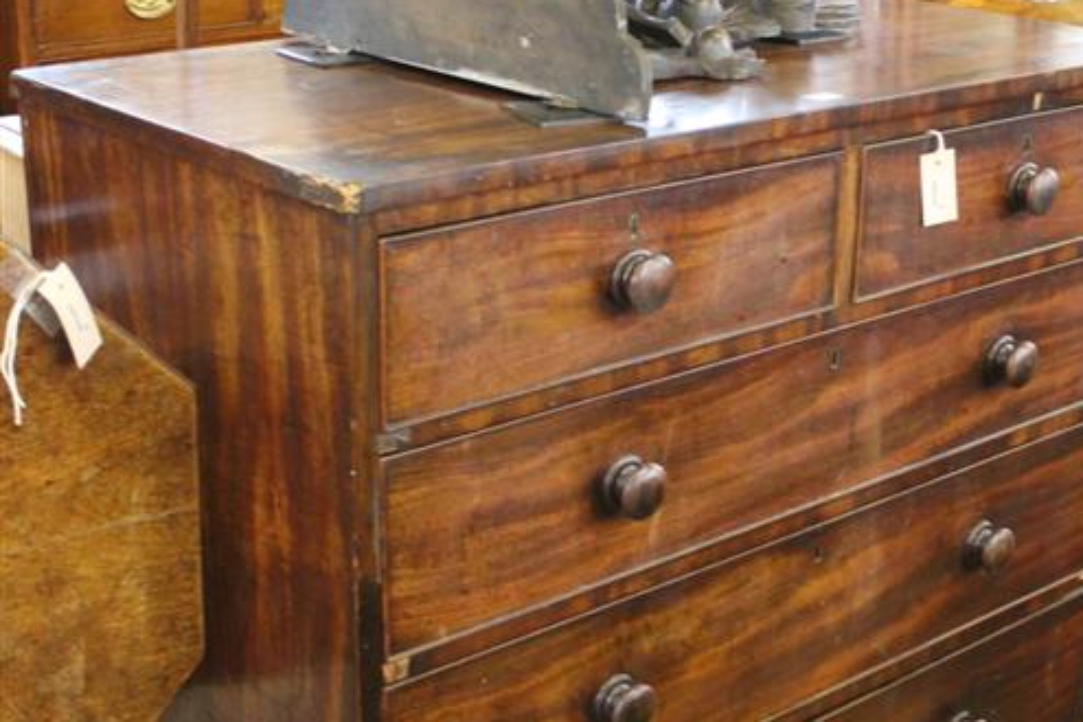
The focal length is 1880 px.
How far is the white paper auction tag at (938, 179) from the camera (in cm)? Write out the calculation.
Edge pixels: (936, 131), (940, 226)
Physical size ≈ 10.3 cm
Size in pixels = √((940 - 936)² + (226 - 131)²) = 95 px
Distance = focal length · physical size / size in pixels = 1880 · 10.3 / 95 = 203.8 cm
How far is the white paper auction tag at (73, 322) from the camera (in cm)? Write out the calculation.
Edge pixels: (47, 269), (94, 358)
Physical size ≈ 8.7 cm
Size in pixels = √((94 - 47)² + (358 - 269)²) = 101 px
Distance = focal length · physical size / size in pixels = 1880 · 8.7 / 101 = 161.9 cm
